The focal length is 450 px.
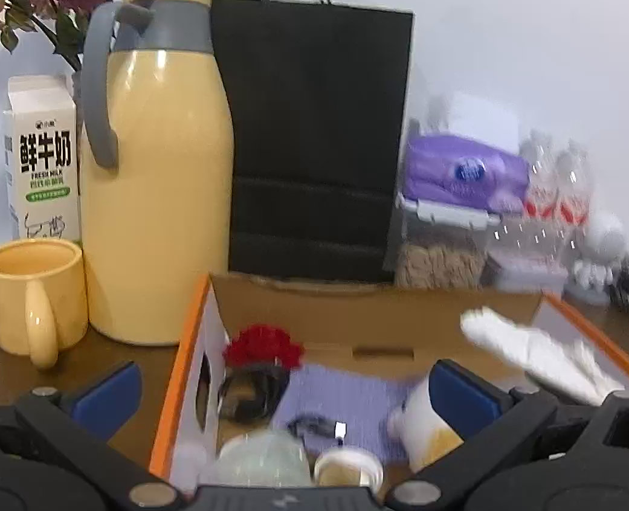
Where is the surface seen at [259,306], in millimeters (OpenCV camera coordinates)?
(-46, 43, 377)

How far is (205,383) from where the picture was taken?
0.919 ft

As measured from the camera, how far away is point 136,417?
0.940 feet

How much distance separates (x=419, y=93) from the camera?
0.56 meters

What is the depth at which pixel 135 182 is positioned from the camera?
0.33 m

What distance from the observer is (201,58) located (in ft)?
1.11

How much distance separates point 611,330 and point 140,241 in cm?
57.8

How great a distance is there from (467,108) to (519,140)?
12.6 cm

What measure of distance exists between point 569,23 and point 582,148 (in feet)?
0.62

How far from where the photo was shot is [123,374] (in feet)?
0.39

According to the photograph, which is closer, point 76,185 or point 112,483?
point 112,483

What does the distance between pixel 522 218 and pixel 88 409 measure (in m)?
0.59

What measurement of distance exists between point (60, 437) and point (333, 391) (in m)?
0.28

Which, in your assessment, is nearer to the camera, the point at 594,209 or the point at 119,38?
the point at 119,38

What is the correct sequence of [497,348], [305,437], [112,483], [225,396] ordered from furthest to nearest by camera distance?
[225,396], [305,437], [497,348], [112,483]

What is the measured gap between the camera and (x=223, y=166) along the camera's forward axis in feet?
1.22

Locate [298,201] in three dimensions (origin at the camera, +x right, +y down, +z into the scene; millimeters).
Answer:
(-18, -59, 490)

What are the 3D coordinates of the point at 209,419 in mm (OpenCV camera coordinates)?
(-66, 104, 267)

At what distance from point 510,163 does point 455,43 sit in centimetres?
20.5

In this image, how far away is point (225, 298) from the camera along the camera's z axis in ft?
1.22

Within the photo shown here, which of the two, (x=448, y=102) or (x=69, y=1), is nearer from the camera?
(x=69, y=1)

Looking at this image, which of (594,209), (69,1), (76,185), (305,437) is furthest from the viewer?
(594,209)

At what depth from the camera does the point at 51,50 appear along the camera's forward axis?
515mm
